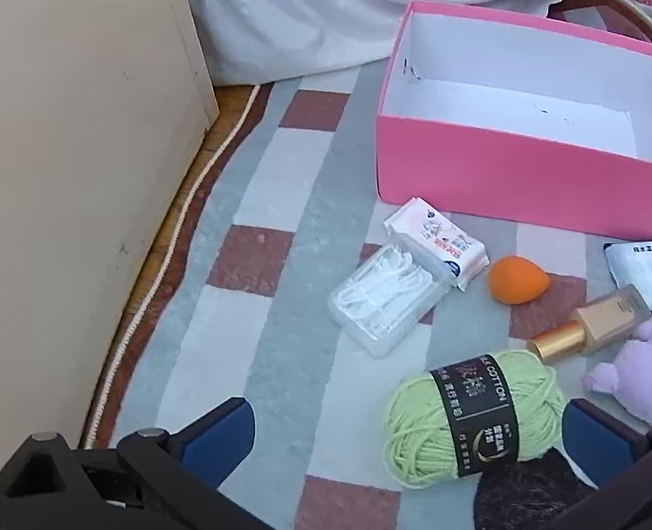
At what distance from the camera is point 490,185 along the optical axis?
1.313 feet

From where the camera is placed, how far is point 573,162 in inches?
13.64

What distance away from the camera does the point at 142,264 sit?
45.0 cm

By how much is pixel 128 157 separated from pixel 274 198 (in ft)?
0.48

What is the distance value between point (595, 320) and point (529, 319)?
0.06 meters

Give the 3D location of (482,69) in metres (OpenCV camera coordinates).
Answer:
(0.173, -0.229, 0.513)

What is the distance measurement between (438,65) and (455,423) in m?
0.41

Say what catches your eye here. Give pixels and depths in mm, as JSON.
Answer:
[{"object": "checked rug", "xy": [269, 304], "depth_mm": 412}]

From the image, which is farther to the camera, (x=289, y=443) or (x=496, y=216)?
(x=496, y=216)

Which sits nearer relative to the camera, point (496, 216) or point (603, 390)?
point (603, 390)

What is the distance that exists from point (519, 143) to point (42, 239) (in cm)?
36.5

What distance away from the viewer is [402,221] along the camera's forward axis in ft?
1.38

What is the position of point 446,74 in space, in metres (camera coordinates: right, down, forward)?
(0.136, -0.227, 0.536)

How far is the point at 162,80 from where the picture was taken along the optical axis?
16.90 inches

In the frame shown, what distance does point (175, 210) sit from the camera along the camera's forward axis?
19.09 inches

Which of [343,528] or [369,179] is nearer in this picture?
[343,528]

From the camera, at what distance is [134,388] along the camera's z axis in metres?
0.38

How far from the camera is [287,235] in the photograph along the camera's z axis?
0.45 meters
